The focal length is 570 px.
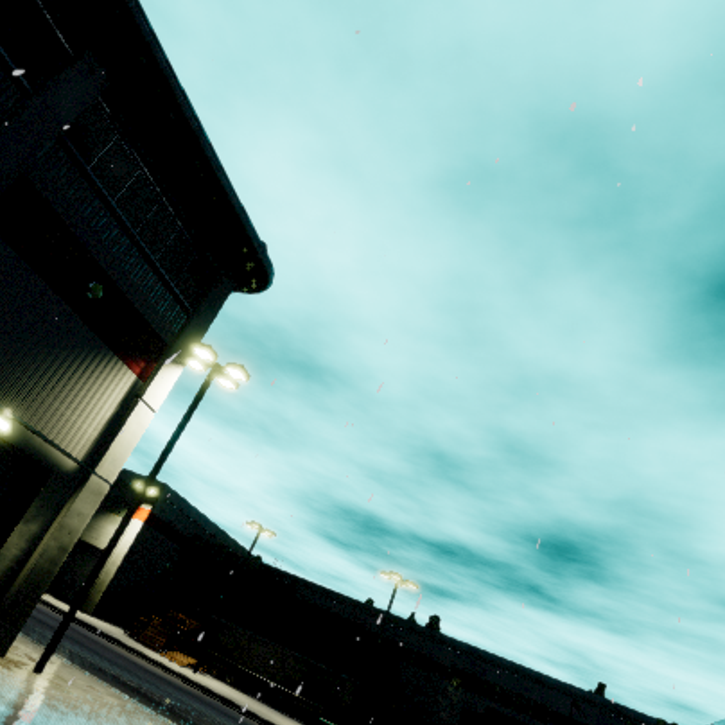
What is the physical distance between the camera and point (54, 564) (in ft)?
51.0

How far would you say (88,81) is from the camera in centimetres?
1371

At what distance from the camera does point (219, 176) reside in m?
17.1

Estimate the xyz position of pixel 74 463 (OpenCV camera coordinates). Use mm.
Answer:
(-8111, 2825, 15789)

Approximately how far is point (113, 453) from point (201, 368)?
4.28 meters

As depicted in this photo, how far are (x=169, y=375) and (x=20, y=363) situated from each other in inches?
201

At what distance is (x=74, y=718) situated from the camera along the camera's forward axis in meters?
12.3

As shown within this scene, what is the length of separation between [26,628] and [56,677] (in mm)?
10130

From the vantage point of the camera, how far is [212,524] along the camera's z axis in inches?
2167

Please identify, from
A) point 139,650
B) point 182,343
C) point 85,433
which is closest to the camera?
point 85,433

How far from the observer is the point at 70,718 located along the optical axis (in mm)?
12166

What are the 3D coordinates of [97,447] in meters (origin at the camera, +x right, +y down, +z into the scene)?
(-7.76, 2.47, 16.44)

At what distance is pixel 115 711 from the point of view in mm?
14975

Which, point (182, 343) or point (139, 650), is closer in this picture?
point (182, 343)

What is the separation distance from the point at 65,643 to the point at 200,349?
1633 cm

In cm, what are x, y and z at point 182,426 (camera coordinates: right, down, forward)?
(-583, 202, 1820)

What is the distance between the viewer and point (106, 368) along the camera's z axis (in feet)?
53.1

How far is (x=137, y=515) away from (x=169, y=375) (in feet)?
109

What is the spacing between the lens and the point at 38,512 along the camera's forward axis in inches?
591

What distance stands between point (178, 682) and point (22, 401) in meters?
23.5

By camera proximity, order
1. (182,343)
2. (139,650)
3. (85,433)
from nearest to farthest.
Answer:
1. (85,433)
2. (182,343)
3. (139,650)
